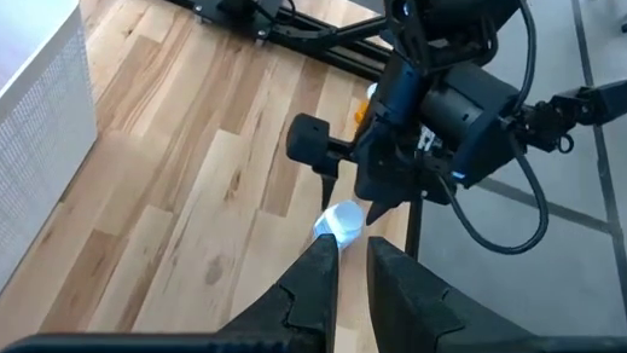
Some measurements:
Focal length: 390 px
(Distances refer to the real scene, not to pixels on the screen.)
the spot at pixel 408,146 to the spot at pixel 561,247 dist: 73.0in
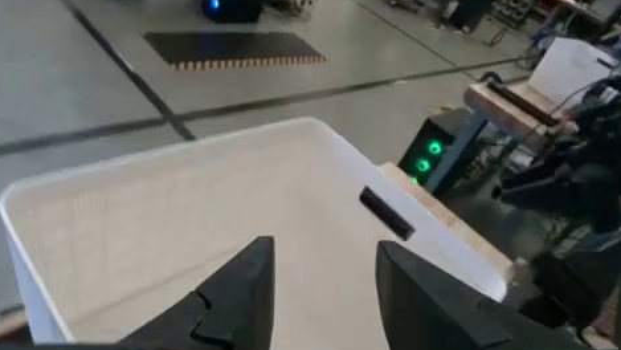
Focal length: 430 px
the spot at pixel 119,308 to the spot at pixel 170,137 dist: 69.3in
